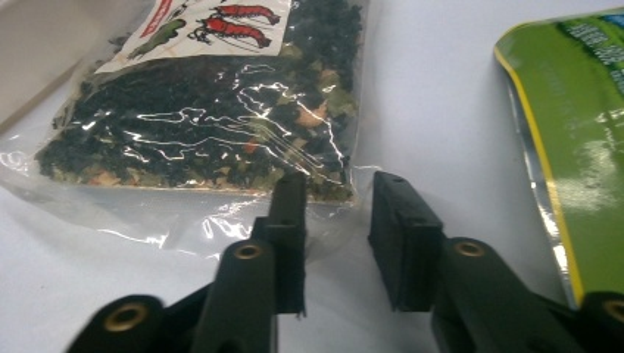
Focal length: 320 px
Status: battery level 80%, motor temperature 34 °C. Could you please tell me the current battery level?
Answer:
The battery level is 80%.
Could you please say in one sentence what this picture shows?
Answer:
The picture shows a black gripper in front of a clear packet of dark flakes and a green packet on a pale surface.
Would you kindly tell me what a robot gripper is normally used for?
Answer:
A robot gripper is normally used for grasping and holding objects.
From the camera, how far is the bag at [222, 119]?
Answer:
12.3 centimeters.
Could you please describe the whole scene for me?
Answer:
A black two-fingered gripper reaches over a pale surface from the bottom of the view. Beyond it lies a clear plastic packet of dark green flakes with a label showing red shrimp-like drawings. A shiny green packet with a yellow edge is partly visible on the right.
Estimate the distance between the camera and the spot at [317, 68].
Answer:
12.7 centimeters.
